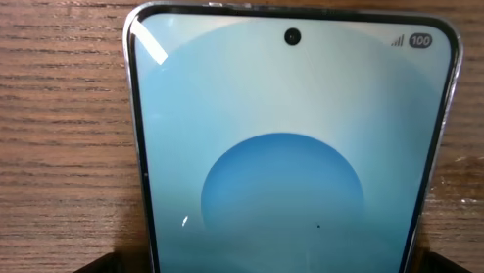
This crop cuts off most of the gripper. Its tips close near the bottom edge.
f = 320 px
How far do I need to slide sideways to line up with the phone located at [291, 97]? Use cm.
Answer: 0.5 to the right
